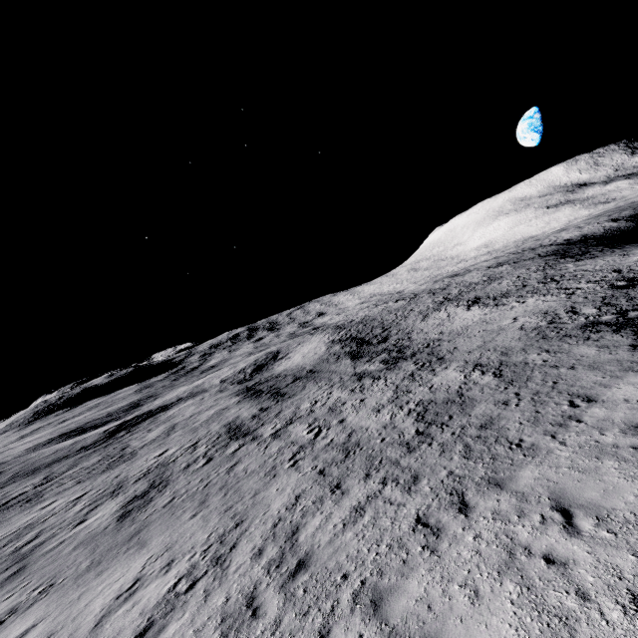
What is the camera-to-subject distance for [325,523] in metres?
9.15

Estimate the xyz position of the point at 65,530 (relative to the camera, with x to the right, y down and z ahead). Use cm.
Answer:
(-1381, 1153, 1736)

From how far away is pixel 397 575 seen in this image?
246 inches

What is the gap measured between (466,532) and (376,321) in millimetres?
54003

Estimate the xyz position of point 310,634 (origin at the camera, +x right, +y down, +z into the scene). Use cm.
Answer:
(-15, 564, 570)

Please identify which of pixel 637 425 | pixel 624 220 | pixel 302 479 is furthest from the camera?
pixel 624 220

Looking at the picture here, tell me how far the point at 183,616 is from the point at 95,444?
1672 inches

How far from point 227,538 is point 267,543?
1.98 meters

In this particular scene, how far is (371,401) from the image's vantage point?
20.4 m

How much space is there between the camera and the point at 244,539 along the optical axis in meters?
9.99

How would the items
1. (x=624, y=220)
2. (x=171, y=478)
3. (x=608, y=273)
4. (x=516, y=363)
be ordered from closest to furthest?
(x=516, y=363) < (x=171, y=478) < (x=608, y=273) < (x=624, y=220)

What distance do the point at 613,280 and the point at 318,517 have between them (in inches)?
1503

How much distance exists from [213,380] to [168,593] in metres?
57.3

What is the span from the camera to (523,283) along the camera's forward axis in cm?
4741

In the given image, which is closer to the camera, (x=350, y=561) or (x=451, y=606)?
(x=451, y=606)

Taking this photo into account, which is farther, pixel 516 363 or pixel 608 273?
pixel 608 273

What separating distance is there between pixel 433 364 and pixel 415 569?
1932cm

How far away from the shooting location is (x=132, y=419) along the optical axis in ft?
163

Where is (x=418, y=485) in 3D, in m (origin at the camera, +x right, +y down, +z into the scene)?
(2.87, 4.83, 9.23)

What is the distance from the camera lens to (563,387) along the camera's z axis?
41.7 ft

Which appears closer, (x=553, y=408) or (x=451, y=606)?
(x=451, y=606)

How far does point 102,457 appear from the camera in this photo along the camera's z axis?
32.3 metres

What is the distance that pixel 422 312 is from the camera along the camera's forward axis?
2121 inches
